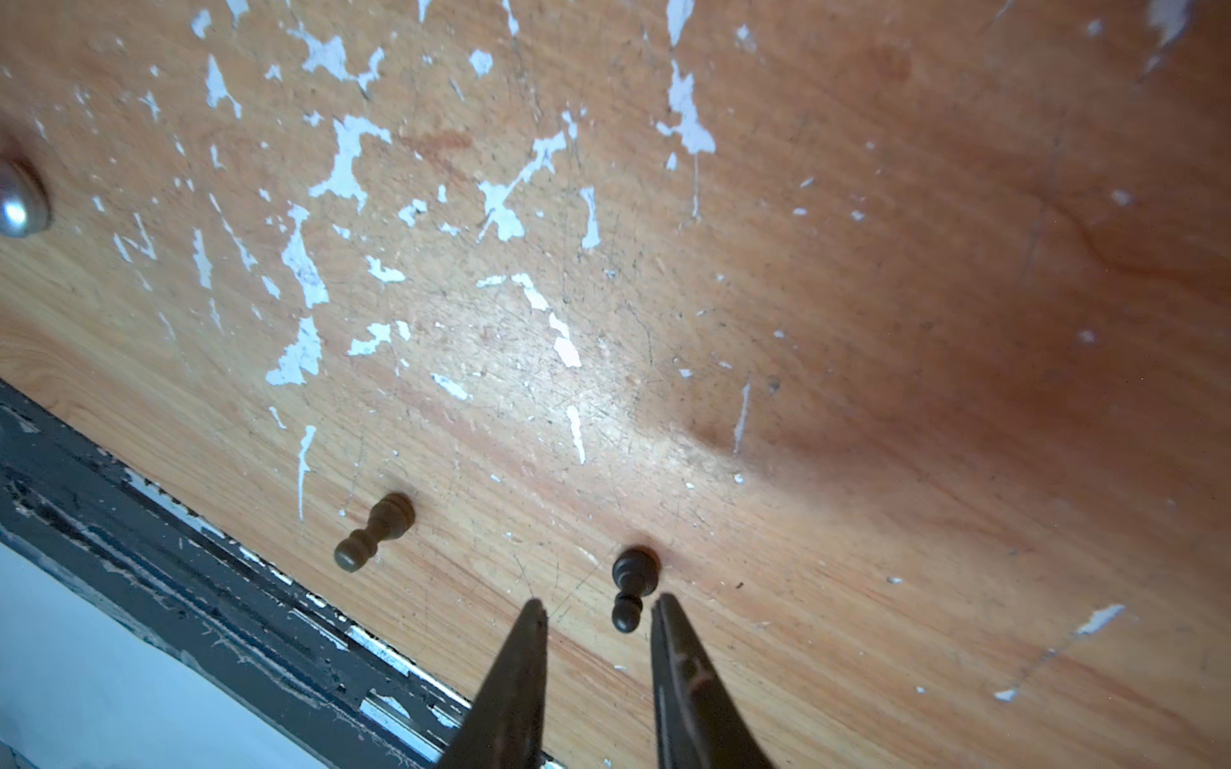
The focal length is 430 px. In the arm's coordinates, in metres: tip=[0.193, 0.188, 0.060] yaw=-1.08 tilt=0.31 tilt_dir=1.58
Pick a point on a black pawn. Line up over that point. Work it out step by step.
Black pawn: pixel (629, 585)
Where the gripper would land: (647, 491)
Offset right in the image ≈ -0.003 m
Offset up in the image ≈ -0.027 m
Image right, in the arm's axes = (cos(yaw), sin(yaw)) = (cos(-1.08), sin(-1.08)) = (0.471, -0.882)
Image up, in the arm's axes = (-sin(yaw), cos(yaw)) = (0.882, 0.471)
Move = offset right × image right + offset up × image up = -0.003 × (0.471, -0.882) + (-0.027) × (0.882, 0.471) = (-0.025, -0.010) m
New position = tip + move = (0.193, 0.188) + (-0.025, -0.010) = (0.168, 0.178) m
Distance to move = √((-0.025)² + (-0.010)²) = 0.027 m
Lined up to begin with (within 0.02 m)? 0.027 ≥ 0.02, so no
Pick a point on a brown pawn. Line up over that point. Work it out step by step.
Brown pawn: pixel (372, 532)
Where the gripper would land: (647, 491)
Offset right in the image ≈ -0.100 m
Offset up in the image ≈ -0.025 m
Image right, in the arm's axes = (cos(yaw), sin(yaw)) = (cos(-1.08), sin(-1.08)) = (0.471, -0.882)
Image up, in the arm's axes = (-sin(yaw), cos(yaw)) = (0.882, 0.471)
Move = offset right × image right + offset up × image up = -0.100 × (0.471, -0.882) + (-0.025) × (0.882, 0.471) = (-0.069, 0.076) m
New position = tip + move = (0.193, 0.188) + (-0.069, 0.076) = (0.124, 0.264) m
Distance to move = √((-0.069)² + 0.076²) = 0.103 m
Lined up to begin with (within 0.02 m)? 0.103 ≥ 0.02, so no
